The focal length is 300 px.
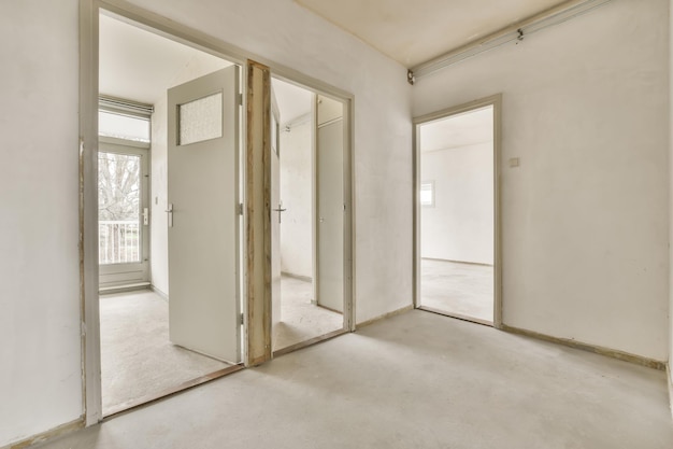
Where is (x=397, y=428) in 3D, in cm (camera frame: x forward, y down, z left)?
(154, 103, -31)

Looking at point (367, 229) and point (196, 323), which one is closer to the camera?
point (196, 323)

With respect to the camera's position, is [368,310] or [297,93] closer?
[368,310]

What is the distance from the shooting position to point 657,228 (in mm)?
2166

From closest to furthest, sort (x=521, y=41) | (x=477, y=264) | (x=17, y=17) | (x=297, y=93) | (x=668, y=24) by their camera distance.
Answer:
(x=17, y=17) < (x=668, y=24) < (x=521, y=41) < (x=297, y=93) < (x=477, y=264)

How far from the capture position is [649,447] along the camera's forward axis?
4.61 ft

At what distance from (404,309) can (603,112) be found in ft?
8.27

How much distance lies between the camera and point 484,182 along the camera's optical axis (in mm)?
6984

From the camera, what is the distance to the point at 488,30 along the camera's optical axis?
2850 mm

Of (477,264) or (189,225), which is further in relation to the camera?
(477,264)

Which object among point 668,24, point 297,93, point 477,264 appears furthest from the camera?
point 477,264

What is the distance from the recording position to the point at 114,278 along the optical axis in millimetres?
4578

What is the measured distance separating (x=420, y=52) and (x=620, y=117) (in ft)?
6.08

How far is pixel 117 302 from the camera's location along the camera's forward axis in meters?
4.00

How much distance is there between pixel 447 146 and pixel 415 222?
463 cm

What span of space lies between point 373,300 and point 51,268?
8.21ft

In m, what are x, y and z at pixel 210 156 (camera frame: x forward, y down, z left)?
(2.28, -0.51, 0.95)

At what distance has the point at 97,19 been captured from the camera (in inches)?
61.8

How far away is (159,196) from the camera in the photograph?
419 cm

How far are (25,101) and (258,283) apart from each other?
156 cm

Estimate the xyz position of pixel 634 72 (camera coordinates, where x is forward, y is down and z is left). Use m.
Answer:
(2.23, -1.11, -2.19)

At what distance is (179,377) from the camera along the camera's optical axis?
206 cm

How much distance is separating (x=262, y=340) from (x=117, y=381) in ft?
3.11
